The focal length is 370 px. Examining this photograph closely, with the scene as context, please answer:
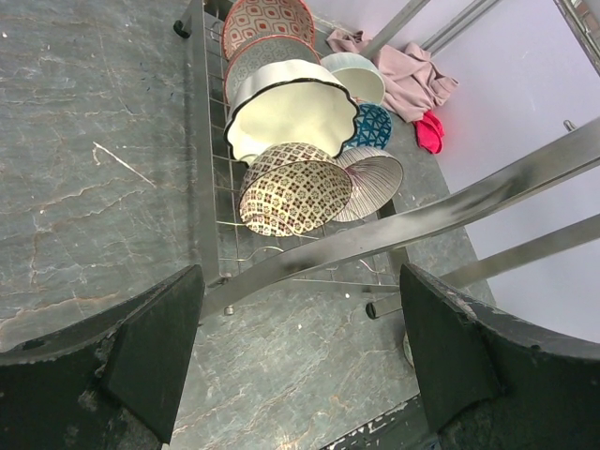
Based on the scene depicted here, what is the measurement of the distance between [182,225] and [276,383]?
0.19 m

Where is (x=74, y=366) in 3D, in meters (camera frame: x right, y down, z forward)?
(-0.042, 0.026, 0.065)

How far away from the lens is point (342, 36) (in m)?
0.78

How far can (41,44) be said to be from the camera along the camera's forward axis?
0.35 m

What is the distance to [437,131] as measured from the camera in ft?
2.93

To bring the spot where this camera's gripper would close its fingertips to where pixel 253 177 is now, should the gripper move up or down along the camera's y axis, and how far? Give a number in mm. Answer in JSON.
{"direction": "up", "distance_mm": 63}

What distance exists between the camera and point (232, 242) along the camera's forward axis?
405mm

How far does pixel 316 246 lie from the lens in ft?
0.81

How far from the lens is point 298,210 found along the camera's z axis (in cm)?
40.3

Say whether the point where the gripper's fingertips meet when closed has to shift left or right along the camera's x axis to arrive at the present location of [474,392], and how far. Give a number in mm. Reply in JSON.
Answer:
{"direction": "right", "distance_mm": 41}

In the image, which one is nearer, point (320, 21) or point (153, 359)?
point (153, 359)

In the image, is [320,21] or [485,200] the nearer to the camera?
[485,200]

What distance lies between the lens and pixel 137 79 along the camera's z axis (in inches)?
16.19

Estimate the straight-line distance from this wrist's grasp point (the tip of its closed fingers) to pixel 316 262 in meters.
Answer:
0.10

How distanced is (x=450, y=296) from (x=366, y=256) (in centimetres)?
13.9

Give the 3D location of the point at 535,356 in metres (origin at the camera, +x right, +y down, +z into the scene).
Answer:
(0.039, 0.022, 0.061)

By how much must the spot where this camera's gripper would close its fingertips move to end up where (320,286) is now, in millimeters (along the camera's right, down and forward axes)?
(21, 58, 306)

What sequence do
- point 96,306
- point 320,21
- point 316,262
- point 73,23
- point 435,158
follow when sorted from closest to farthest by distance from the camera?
point 316,262
point 96,306
point 73,23
point 320,21
point 435,158

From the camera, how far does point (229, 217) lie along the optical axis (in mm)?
417

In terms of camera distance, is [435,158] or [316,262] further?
[435,158]

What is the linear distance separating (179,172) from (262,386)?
239 millimetres

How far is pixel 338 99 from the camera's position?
36.6 centimetres

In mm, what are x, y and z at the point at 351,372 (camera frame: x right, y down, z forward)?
(55, 179, 440)

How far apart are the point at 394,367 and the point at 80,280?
391mm

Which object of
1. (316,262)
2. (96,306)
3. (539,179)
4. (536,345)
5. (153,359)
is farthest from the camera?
(96,306)

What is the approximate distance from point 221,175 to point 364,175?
18.7cm

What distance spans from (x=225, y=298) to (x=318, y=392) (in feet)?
0.59
